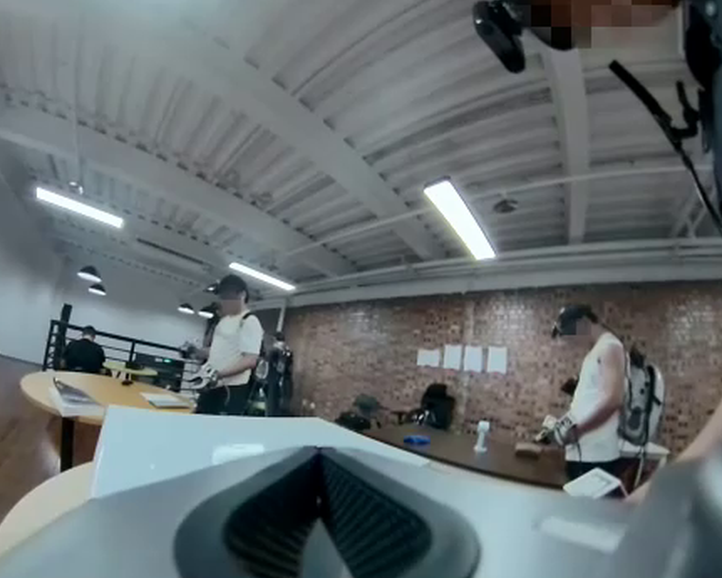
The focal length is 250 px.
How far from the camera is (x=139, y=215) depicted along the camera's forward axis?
3.093 metres

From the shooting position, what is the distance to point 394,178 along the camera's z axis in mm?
2453

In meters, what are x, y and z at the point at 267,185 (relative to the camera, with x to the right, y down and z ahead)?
(-1.008, -1.195, 2.644)

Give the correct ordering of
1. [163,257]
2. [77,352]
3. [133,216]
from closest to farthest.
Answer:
[77,352] < [133,216] < [163,257]

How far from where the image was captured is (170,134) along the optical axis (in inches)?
72.29

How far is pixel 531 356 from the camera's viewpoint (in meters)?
2.616

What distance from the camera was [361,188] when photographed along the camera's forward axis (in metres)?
2.170

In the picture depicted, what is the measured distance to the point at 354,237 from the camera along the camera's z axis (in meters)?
3.608

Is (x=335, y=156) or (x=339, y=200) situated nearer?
(x=335, y=156)

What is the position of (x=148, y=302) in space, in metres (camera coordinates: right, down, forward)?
(-4.043, 0.143, 3.797)

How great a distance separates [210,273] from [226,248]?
71.7 centimetres

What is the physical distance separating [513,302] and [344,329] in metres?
2.608

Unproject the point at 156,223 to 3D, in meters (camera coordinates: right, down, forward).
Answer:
(-3.329, -1.222, 3.365)

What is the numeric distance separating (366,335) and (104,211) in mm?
4010

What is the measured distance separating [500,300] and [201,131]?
12.098 ft

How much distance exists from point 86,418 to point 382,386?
341.0 centimetres

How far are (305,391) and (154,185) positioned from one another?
3944 millimetres

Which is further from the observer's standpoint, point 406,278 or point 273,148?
point 406,278

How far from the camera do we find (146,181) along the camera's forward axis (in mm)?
1975

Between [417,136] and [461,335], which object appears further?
[461,335]

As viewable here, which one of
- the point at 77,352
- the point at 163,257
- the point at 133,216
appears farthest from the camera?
the point at 163,257

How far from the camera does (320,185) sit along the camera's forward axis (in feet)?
8.658

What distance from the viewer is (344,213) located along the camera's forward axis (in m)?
3.115
